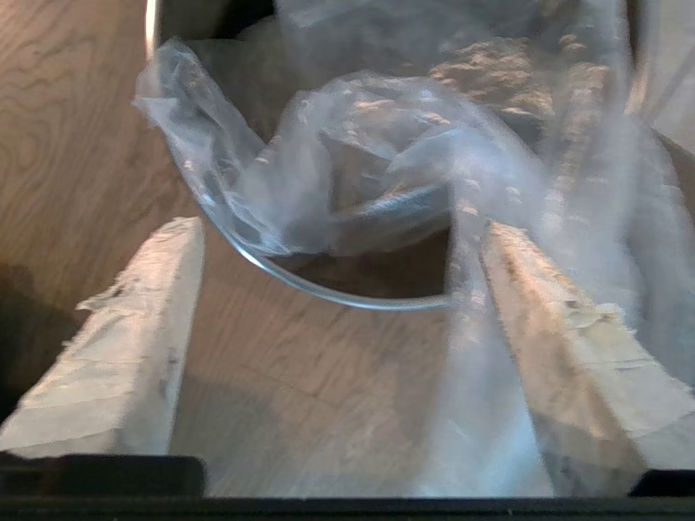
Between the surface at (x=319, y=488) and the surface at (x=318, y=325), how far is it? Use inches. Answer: 9.0 in
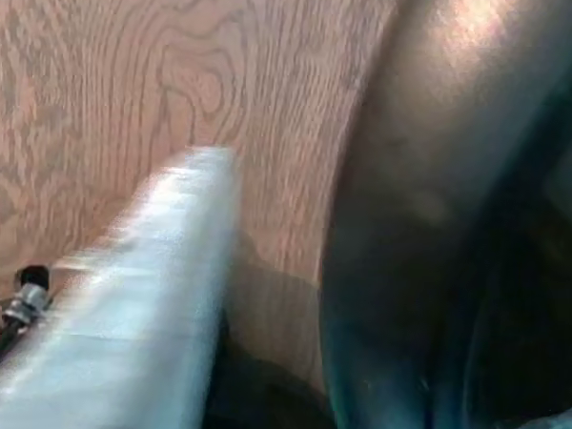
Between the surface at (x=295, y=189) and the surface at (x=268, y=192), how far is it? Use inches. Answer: 0.9 in
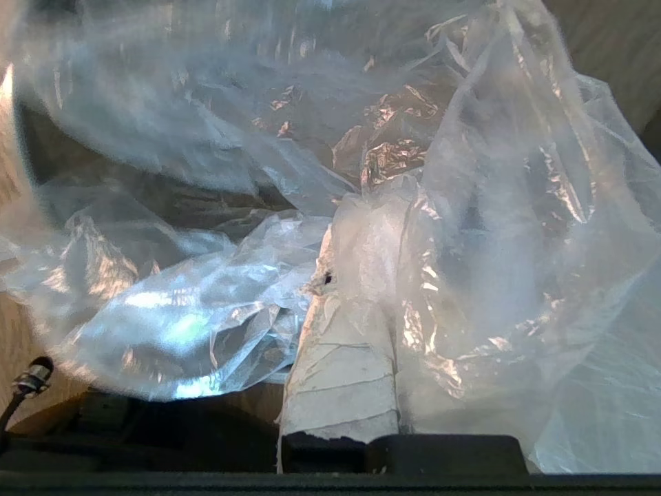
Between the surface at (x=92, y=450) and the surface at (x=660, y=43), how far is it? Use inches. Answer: 26.5 in
